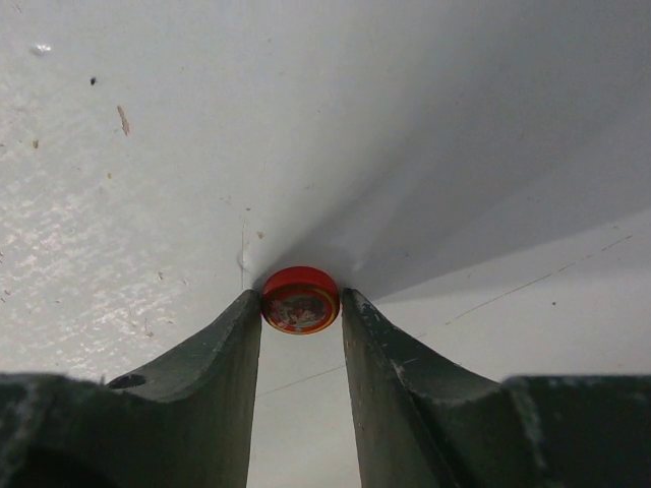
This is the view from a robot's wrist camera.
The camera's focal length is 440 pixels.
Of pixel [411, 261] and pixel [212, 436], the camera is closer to pixel [212, 436].
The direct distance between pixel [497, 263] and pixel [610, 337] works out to 6cm.
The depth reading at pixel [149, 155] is 11cm.
